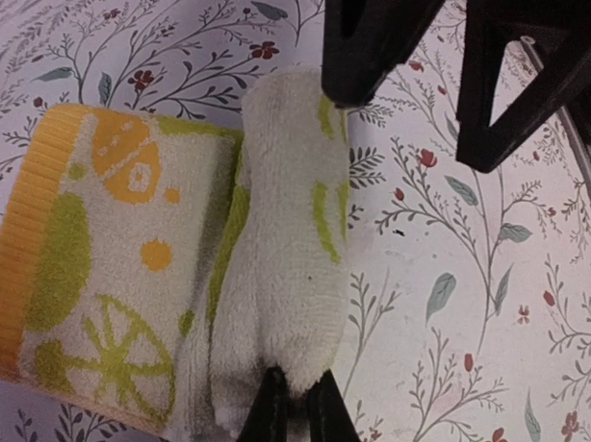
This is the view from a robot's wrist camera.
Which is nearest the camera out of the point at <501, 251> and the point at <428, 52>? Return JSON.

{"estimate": "point at <501, 251>"}

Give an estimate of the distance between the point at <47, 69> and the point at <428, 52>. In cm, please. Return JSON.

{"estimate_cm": 27}

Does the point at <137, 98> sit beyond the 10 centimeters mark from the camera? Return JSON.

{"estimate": true}

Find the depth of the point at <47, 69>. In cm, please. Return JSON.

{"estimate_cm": 16}

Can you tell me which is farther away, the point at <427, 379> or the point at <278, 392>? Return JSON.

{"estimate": "point at <427, 379>"}

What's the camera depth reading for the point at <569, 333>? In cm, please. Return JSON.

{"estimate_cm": 14}

